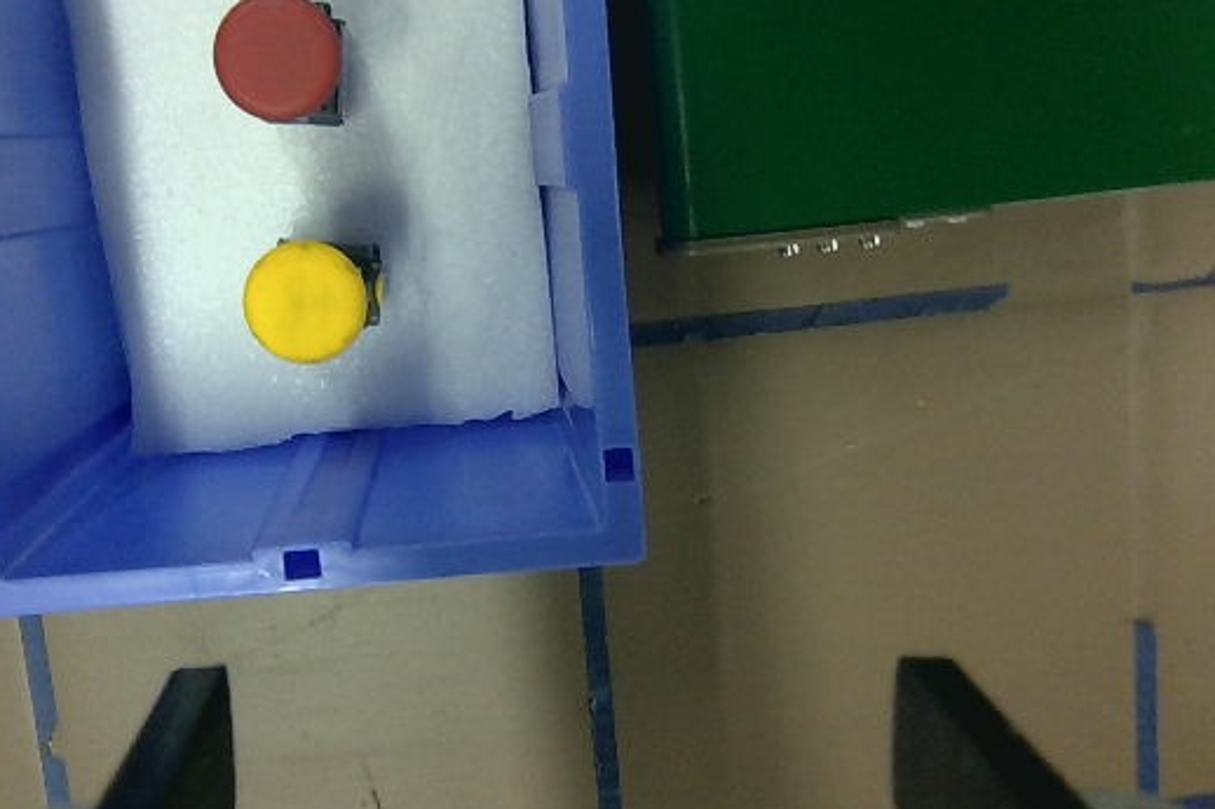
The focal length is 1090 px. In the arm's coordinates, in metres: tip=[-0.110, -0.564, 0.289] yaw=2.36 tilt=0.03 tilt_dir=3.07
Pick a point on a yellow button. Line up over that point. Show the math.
Yellow button: pixel (306, 287)
Spot straight below the gripper: (493, 387)
Gap right in the picture ≈ -0.060 m
Gap up in the picture ≈ 0.046 m
Picture right, in the arm's axes = (cos(yaw), sin(yaw)) = (cos(2.36), sin(2.36)) = (-0.710, 0.704)
Picture up, in the arm's axes = (-sin(yaw), cos(yaw)) = (-0.704, -0.710)
Move = gap right * picture right + gap up * picture up = -0.060 * (-0.710, 0.704) + 0.046 * (-0.704, -0.710) = (0.010, -0.075) m
New position = tip + move = (-0.110, -0.564) + (0.010, -0.075) = (-0.100, -0.639) m
Length of the move = sqrt(0.010^2 + (-0.075)^2) = 0.076 m
Lined up already (within 0.02 m)? 0.076 >= 0.02, so no
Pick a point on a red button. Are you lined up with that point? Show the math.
Red button: pixel (280, 52)
Spot straight below the gripper: (493, 387)
Gap right in the picture ≈ -0.065 m
Gap up in the picture ≈ 0.118 m
Picture right, in the arm's axes = (cos(yaw), sin(yaw)) = (cos(2.36), sin(2.36)) = (-0.710, 0.704)
Picture up, in the arm's axes = (-sin(yaw), cos(yaw)) = (-0.704, -0.710)
Move = gap right * picture right + gap up * picture up = -0.065 * (-0.710, 0.704) + 0.118 * (-0.704, -0.710) = (-0.037, -0.130) m
New position = tip + move = (-0.110, -0.564) + (-0.037, -0.130) = (-0.147, -0.694) m
Length of the move = sqrt((-0.037)^2 + (-0.130)^2) = 0.135 m
Lined up (within 0.02 m)? 0.135 >= 0.02, so no
